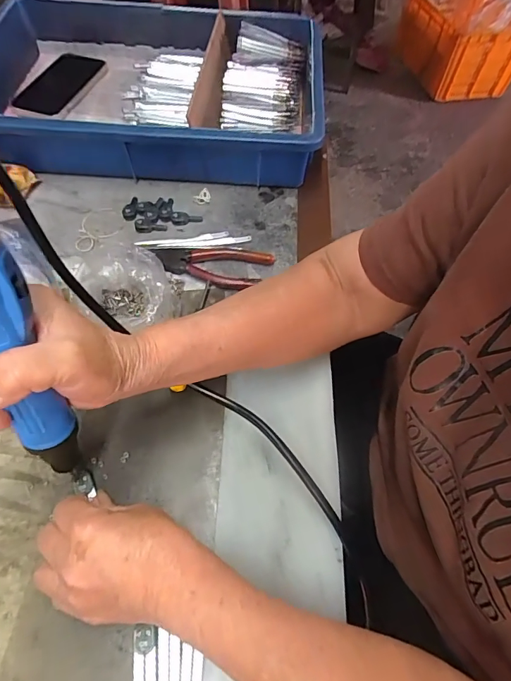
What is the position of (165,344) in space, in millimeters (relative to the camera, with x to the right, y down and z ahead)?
(-58, 2, 277)

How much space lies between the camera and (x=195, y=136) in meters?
0.444

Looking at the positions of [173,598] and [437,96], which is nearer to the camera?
[173,598]

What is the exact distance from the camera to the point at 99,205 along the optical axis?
0.491 metres

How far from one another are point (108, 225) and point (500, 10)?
165.6 cm

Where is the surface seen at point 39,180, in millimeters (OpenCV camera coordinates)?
(-257, -192, 510)

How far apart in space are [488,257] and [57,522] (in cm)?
30.5

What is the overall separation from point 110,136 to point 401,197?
1.103 m

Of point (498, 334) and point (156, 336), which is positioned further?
point (156, 336)

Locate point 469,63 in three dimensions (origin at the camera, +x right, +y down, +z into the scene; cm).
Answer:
(72.0, -93.3, 138.3)

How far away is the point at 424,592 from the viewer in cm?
32.8

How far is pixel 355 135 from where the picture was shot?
145.7 cm

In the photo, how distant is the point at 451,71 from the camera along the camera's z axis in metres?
1.410

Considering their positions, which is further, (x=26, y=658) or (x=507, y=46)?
(x=507, y=46)

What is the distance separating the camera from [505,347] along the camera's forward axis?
0.225 metres

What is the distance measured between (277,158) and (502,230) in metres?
0.307

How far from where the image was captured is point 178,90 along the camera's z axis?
54.8 cm

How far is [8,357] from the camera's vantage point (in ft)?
0.663

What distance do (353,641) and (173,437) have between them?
0.193 meters

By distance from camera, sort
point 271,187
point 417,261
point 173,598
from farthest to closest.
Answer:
1. point 271,187
2. point 417,261
3. point 173,598

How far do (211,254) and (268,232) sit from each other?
0.235ft

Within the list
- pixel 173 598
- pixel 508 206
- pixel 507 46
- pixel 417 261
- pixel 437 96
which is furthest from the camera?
pixel 437 96

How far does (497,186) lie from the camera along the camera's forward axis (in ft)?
0.718
